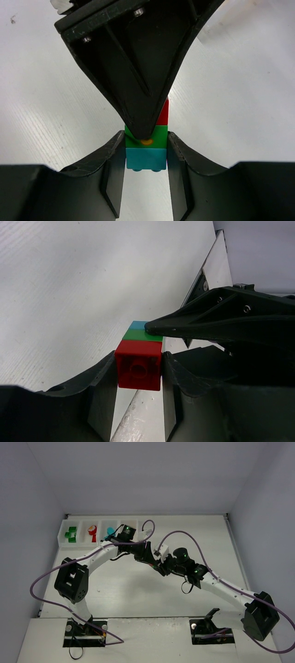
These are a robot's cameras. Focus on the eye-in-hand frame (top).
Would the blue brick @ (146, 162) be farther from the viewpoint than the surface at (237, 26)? Nope.
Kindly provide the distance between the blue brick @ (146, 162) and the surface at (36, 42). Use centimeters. It comes to 30.5 cm.
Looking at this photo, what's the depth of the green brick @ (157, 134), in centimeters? Its depth is about 13.4 cm.
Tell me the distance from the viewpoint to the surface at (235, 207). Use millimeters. That's 37 mm.
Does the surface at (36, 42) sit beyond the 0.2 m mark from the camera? Yep.
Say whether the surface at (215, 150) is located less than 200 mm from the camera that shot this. Nope.
